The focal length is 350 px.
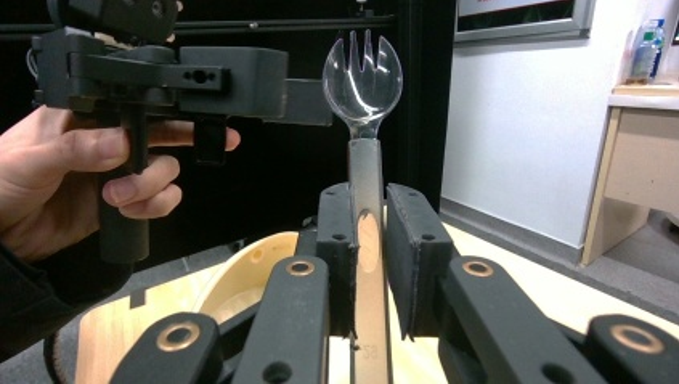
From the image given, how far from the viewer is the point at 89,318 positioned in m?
0.510

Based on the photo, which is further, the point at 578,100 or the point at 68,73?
the point at 578,100

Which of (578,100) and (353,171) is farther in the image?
(578,100)

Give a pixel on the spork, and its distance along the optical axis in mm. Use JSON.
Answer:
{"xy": [363, 92], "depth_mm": 114}

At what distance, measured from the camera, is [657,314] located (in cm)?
119.9

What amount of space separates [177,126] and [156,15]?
0.206 ft

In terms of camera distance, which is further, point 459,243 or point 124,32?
point 459,243

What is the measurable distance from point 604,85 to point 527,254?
0.763 meters

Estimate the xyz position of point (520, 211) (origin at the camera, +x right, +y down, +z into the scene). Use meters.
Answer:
(0.871, 0.093, 1.669)

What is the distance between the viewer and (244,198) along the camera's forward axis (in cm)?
144.2

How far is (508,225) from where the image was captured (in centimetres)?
173.9

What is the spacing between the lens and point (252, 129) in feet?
4.517

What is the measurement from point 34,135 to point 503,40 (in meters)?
1.704

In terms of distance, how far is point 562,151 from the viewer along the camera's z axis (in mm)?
1431

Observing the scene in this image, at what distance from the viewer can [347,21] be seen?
4.567 ft

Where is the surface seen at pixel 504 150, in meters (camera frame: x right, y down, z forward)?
(0.784, -0.198, 1.647)

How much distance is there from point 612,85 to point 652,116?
161mm

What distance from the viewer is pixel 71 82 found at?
0.434ft
